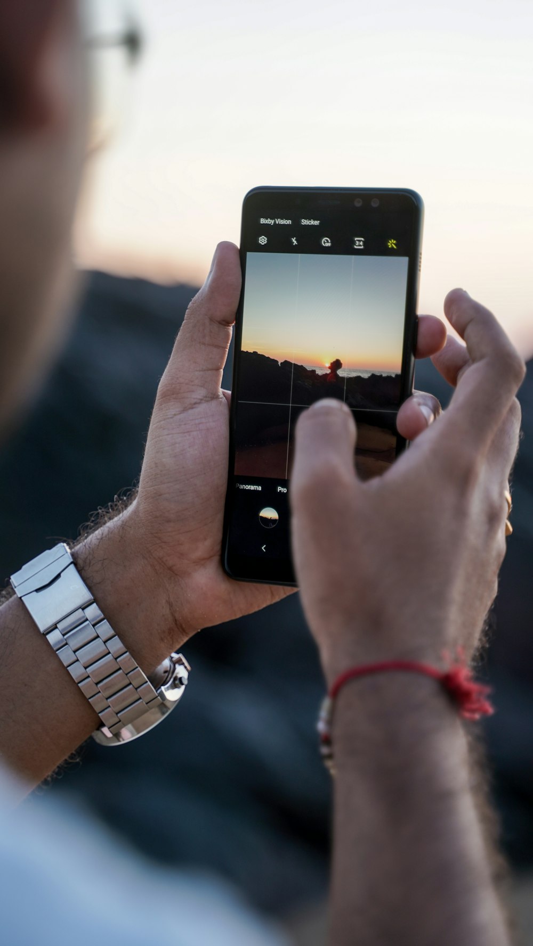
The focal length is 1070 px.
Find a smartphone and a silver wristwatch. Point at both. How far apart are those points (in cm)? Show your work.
Smartphone: at (316, 346), depth ≈ 41.7 cm
Silver wristwatch: at (97, 651), depth ≈ 41.5 cm
Offset across the image ≈ 14.7 cm
Depth offset = 41.7 - 41.5 = 0.2 cm
Total distance = sqrt(offset across the image^2 + depth offset^2) = sqrt(14.7^2 + 0.2^2) = 14.7 cm
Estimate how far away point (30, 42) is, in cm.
22.2
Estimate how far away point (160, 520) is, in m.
0.442
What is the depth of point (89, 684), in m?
0.412
